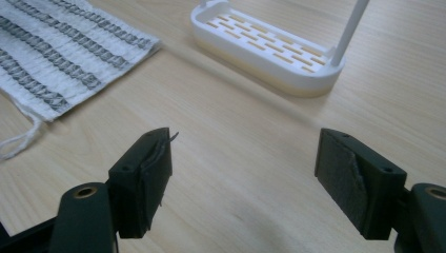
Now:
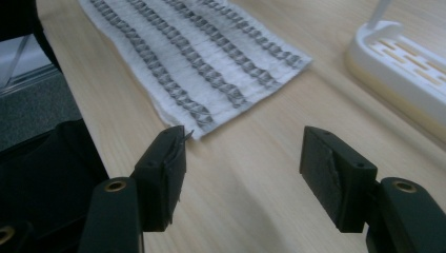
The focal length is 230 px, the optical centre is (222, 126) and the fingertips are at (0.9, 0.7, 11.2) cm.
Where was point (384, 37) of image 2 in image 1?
[219, 13]
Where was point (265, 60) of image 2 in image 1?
[122, 48]
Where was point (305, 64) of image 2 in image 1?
[153, 44]
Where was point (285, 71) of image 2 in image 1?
[137, 53]
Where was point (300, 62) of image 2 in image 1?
[149, 44]
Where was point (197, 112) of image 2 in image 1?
[51, 98]
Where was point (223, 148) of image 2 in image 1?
[82, 123]
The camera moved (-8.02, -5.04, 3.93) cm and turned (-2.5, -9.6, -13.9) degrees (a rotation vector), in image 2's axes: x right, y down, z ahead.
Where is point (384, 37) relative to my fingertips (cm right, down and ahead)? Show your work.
Match in image 1: (219, 13)
Lens distortion: small
Without the rotation = (219, 13) rotated by (2.5, 9.6, 13.9) degrees = (288, 5)
Parallax in x = 288 - 384 = -96 px
Pixels from centre = 288 - 222 = 66 px
Depth = (focal length * move right - pixels from centre * move ahead) / parallax = (230 * (-8.02) - 66 * 3.93) / (-96) = (-1844.6 - 259.38) / (-96) = -2103.98 / (-96) = 21.9 cm
Right of the camera ≈ 15.6 cm
Down from the camera ≈ -8.6 cm
Offset = (right, down, depth) - fingertips = (15.6, -8.6, 21.9) - (0.9, 0.7, 11.2) = (14.7, -9.3, 10.7) cm
Would closing now pinch that exact spot? no
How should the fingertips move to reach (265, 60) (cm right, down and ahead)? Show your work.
Match in image 1: (122, 48)
Lens distortion: small
Without the rotation = (122, 48) rotated by (2.5, 9.6, 13.9) degrees = (185, 24)
Parallax in x = 185 - 265 = -80 px
Pixels from centre = 185 - 222 = -37 px
Depth = (focal length * move right - pixels from centre * move ahead) / parallax = (230 * (-8.02) - (-37) * 3.93) / (-80) = (-1844.6 - (-145.41)) / (-80) = -1699.19 / (-80) = 21.2 cm
Right of the camera = (x - centre x) * depth / focal length = (265 - 222) * 21.2 / 230 = 4.0 cm
Down from the camera = (y - centre y) * depth / focal length = (60 - 126) * 21.2 / 230 = -6.1 cm
Offset = (right, down, depth) - fingertips = (4.0, -6.1, 21.2) - (0.9, 0.7, 11.2) = (3.1, -6.8, 10.0) cm
Would closing now pinch that exact spot? no
